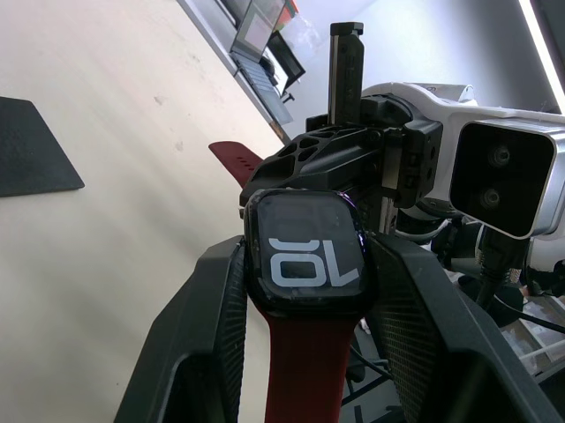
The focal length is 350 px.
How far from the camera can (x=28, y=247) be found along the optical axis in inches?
5.25

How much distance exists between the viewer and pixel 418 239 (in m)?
0.310

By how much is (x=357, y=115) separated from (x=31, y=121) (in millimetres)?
155

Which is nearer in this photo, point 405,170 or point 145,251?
point 405,170

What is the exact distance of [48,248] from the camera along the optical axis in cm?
13.9

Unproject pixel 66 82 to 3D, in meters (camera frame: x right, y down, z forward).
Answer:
(-0.127, -0.077, 0.206)

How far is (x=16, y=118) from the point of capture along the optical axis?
0.161m

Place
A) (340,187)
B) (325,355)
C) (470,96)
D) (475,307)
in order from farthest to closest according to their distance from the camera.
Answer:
(470,96) → (340,187) → (325,355) → (475,307)

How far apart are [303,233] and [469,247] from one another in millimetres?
274

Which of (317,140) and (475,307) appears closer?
(475,307)

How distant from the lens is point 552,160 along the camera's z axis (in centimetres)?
10.5

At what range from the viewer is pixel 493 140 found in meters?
0.119

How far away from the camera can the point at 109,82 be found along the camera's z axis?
9.57 inches

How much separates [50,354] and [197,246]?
10.8 centimetres

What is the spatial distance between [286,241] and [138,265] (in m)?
0.109

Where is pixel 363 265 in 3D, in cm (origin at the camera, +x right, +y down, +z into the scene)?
(2.1, 1.4, 8.8)

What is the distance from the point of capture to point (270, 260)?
0.088 metres

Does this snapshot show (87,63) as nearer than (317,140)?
No

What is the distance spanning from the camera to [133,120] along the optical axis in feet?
0.789

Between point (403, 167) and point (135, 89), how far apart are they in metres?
0.220

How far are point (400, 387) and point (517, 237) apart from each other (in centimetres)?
7.9

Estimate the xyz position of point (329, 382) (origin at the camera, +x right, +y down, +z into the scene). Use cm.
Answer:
(1.3, 4.6, 9.1)

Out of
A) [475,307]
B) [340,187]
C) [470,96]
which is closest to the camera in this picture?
[475,307]
